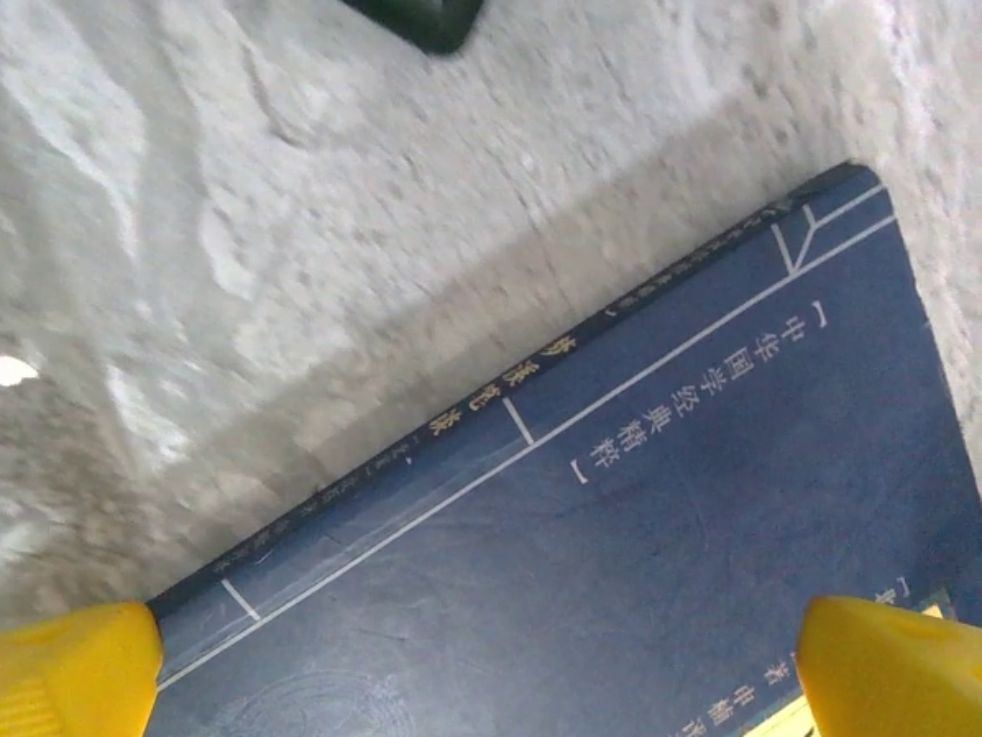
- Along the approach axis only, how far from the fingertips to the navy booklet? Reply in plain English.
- About 12 millimetres, forward only.
